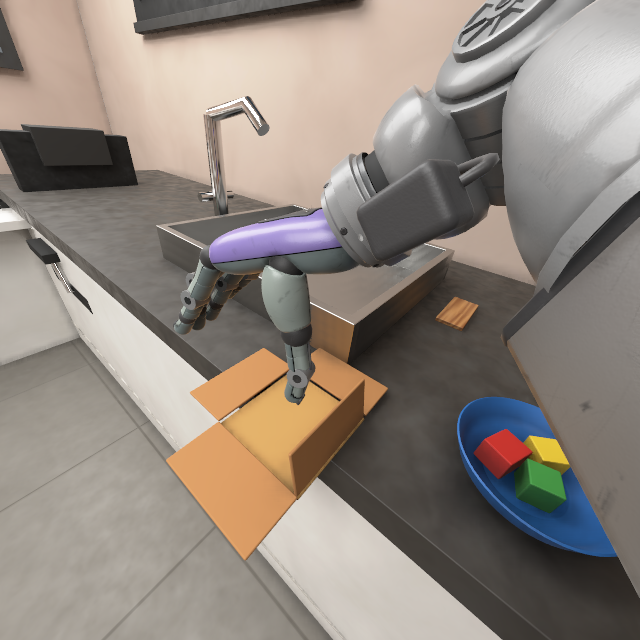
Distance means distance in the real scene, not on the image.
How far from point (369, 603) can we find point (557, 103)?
767mm

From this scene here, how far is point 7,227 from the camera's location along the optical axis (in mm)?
1236

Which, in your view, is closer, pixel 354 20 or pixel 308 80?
pixel 354 20

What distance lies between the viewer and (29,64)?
1.800 metres

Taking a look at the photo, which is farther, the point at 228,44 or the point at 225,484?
the point at 228,44

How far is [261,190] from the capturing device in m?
1.466

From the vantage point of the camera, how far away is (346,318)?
448mm

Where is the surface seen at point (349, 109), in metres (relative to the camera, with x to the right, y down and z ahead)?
(0.108, -0.770, 1.030)

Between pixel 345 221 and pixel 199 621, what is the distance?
1205 mm

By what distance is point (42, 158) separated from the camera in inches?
46.68

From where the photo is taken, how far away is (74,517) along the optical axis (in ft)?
3.277

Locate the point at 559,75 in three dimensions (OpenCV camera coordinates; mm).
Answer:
(61, -63, 72)

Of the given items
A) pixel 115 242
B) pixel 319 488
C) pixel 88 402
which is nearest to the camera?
pixel 319 488

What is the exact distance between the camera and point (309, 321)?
18.9cm

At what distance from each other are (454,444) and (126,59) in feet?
8.685

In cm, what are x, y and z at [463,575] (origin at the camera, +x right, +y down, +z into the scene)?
(13.9, 24.7, 27.2)

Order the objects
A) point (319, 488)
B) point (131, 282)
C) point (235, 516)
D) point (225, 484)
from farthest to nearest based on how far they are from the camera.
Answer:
point (131, 282) > point (319, 488) > point (225, 484) > point (235, 516)

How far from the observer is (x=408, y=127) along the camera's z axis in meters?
0.117

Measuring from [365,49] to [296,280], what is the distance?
1.159 metres

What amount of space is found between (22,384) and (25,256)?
0.653m

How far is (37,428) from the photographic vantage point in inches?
49.46

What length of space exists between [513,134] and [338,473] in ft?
1.179

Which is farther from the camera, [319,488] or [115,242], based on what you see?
[115,242]
